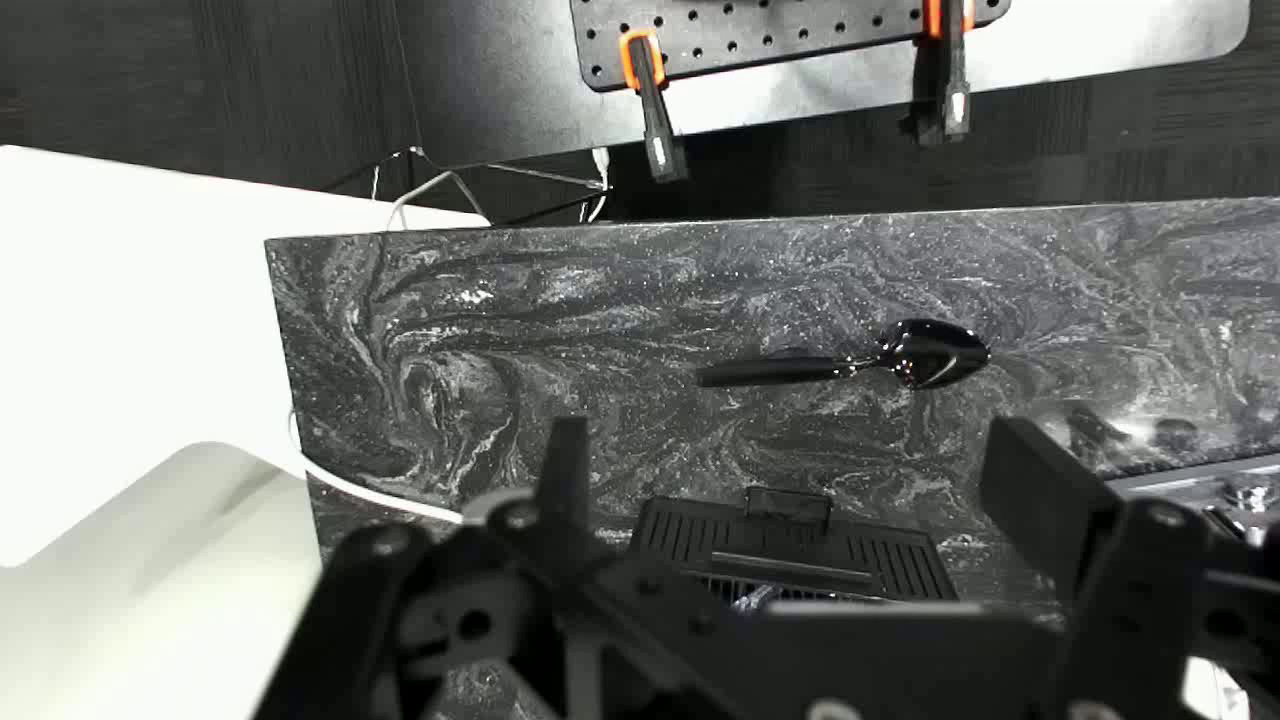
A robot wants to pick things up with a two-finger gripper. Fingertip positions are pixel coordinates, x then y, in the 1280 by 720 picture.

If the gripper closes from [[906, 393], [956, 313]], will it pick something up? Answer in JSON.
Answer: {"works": true}

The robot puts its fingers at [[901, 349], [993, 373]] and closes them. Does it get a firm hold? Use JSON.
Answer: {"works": false, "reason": "slips"}

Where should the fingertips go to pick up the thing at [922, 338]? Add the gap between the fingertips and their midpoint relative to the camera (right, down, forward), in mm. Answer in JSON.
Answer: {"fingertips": [[886, 386], [972, 314]], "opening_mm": 85, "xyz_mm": [224, -9, 580]}

